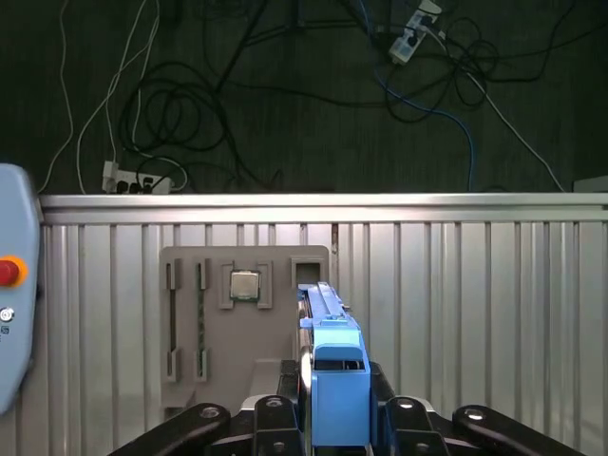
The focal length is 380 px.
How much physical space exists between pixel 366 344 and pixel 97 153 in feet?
4.041

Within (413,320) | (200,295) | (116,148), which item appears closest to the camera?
(200,295)

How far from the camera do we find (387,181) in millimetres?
1330

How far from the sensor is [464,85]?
4.379 ft

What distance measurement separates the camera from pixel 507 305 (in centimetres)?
48.7

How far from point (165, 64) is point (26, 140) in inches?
22.10

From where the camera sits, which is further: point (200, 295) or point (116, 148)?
point (116, 148)

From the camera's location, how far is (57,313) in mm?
467

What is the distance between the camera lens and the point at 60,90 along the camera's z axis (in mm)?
1313

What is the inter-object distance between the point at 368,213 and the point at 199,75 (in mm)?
1084

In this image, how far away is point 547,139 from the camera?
1.347m

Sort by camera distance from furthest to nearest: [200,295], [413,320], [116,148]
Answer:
1. [116,148]
2. [413,320]
3. [200,295]

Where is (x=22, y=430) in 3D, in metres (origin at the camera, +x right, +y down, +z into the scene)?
(-0.353, 0.248, 0.466)

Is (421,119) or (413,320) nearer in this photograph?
(413,320)

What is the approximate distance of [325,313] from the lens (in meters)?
0.176

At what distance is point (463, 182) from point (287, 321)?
109.2 cm

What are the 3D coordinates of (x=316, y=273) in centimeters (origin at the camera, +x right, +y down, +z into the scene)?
(1.6, 4.9, 46.6)

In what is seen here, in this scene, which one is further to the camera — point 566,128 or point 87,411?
point 566,128

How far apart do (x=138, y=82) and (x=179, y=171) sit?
34.9cm

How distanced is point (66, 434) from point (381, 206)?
493mm

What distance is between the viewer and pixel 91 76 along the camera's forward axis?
131.4 centimetres

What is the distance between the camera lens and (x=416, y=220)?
19.01 inches

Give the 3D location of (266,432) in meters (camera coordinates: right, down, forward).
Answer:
(-0.009, 0.050, 0.093)
